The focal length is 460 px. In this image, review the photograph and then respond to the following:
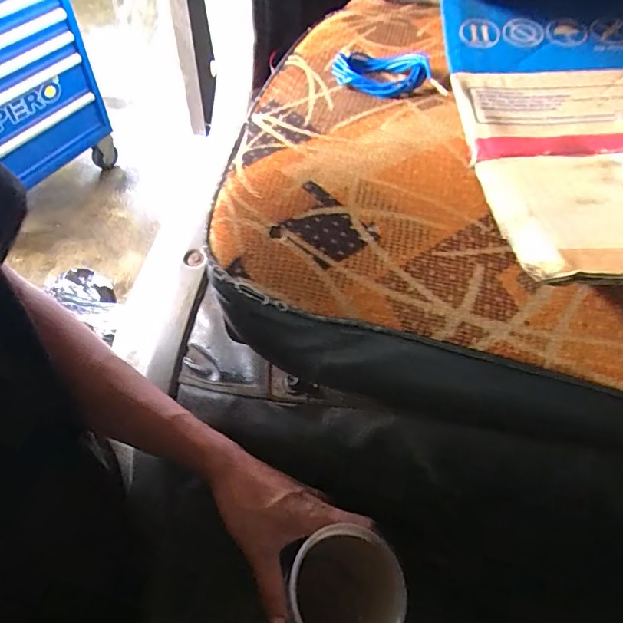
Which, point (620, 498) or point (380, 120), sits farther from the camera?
point (620, 498)

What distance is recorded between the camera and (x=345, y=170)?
32.7cm

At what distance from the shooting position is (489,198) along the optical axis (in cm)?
30.1

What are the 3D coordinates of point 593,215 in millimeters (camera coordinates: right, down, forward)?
(161, -55, 262)

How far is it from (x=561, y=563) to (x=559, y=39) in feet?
1.70

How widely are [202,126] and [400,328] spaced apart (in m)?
1.03

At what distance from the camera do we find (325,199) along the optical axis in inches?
12.32

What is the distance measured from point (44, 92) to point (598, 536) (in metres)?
2.13

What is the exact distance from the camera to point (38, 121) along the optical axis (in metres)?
1.83

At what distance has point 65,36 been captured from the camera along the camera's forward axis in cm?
170.4

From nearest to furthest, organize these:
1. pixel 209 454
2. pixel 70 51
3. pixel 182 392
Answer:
pixel 209 454
pixel 182 392
pixel 70 51

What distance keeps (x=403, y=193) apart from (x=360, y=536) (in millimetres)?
283

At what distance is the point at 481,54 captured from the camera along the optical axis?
42.4 centimetres

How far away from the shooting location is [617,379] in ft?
0.84

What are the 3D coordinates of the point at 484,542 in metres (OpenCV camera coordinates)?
(0.186, 0.247, 0.491)

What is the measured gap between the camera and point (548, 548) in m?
0.48

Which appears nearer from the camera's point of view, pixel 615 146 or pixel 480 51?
pixel 615 146

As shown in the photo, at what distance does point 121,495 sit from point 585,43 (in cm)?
65.9

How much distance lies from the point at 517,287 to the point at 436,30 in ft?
1.23

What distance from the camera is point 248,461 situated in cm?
42.2

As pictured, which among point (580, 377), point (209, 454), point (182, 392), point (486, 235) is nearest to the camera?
point (580, 377)

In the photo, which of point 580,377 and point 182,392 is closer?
point 580,377

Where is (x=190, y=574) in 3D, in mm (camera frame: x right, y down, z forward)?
(-140, 304, 529)
